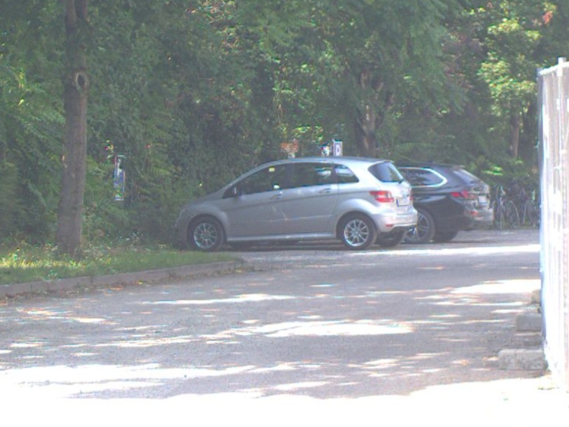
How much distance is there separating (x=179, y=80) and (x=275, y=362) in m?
25.9

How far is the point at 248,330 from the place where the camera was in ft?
70.7

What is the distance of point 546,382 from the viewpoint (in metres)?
16.9

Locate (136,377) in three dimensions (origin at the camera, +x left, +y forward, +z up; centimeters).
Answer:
(101, 1771, -111)

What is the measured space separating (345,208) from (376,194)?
59cm

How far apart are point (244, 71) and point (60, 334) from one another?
2349cm

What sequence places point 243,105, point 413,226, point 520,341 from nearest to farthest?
point 520,341
point 413,226
point 243,105

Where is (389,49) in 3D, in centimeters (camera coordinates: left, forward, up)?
(-222, 5527, 345)

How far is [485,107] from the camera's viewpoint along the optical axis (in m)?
63.1

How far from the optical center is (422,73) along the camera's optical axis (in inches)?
2025

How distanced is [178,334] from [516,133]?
48.1 metres

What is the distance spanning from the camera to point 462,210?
153 feet

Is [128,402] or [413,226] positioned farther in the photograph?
[413,226]

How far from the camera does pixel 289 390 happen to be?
16845mm

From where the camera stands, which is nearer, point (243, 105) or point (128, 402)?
point (128, 402)

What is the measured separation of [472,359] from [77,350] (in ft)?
10.4

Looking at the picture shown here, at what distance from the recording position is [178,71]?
44.5 metres

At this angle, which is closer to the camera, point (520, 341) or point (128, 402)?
point (128, 402)

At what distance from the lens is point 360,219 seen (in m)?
44.2

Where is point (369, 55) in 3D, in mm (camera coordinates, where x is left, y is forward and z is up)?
(-1821, 56037, 3370)

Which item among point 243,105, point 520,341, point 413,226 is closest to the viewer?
point 520,341

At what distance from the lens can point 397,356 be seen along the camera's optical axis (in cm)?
1906

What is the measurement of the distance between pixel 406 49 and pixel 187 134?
7505 millimetres
